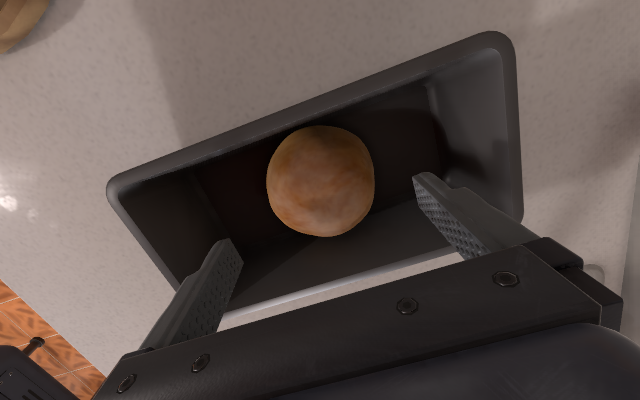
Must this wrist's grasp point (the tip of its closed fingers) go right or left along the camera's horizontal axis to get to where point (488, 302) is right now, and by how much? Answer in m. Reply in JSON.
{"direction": "right", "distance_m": 0.032}

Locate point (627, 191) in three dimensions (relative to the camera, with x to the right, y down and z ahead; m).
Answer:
(0.286, -0.008, 0.246)

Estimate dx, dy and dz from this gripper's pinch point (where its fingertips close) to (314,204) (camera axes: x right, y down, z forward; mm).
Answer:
(-5, -10, 26)

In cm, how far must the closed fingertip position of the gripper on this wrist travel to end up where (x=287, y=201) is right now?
3.9

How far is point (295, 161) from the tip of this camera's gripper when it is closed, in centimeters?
4.9

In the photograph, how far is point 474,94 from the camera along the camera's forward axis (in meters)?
0.165

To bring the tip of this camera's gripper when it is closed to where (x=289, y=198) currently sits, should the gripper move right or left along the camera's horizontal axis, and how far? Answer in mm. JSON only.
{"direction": "left", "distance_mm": 22}

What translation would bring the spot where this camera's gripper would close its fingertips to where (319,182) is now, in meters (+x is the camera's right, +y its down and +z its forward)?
(-0.002, -0.025, 0.021)

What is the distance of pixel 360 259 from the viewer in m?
0.200

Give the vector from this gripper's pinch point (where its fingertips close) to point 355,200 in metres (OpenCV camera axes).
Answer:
(0.024, -0.013, 0.030)

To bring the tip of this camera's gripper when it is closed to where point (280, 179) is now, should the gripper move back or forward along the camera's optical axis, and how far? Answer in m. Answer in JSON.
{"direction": "forward", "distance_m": 0.027}

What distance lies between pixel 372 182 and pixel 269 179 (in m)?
0.076

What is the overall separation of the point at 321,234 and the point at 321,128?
79mm

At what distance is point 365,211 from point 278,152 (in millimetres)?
78

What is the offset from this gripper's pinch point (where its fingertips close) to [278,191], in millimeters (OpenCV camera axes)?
(-30, -19, 30)

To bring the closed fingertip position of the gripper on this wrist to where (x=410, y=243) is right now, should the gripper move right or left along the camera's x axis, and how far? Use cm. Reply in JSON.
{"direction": "right", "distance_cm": 6.6}

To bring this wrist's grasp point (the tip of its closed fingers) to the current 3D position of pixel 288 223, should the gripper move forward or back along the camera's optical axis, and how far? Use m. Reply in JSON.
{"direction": "forward", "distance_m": 0.045}

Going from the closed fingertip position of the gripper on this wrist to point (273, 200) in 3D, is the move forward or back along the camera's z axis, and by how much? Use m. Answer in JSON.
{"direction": "forward", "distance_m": 0.038}

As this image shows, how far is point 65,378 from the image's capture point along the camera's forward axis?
1.712 metres

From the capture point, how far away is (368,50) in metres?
0.196
